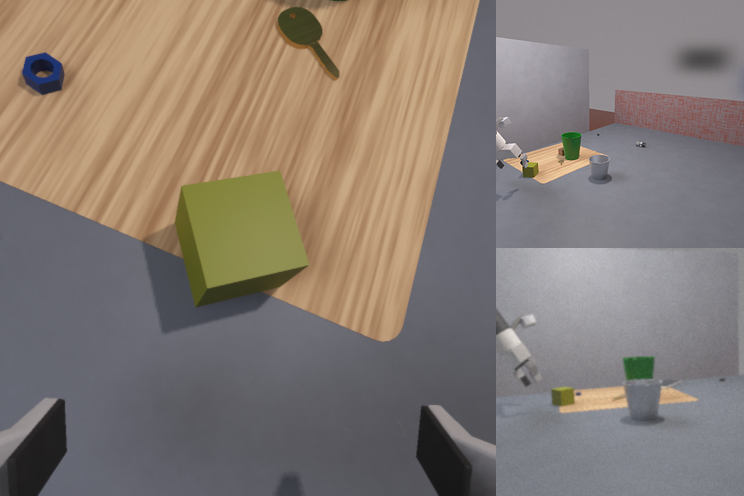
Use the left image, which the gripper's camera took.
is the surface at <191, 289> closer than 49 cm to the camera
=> Yes.
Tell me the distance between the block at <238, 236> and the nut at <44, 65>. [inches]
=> About 5.3 in.
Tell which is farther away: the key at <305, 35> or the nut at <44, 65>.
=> That would be the key.
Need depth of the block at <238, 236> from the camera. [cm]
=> Somewhere near 17.6 cm.
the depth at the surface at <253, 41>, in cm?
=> About 25.9 cm from the camera.
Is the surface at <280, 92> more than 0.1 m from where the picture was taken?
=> Yes.
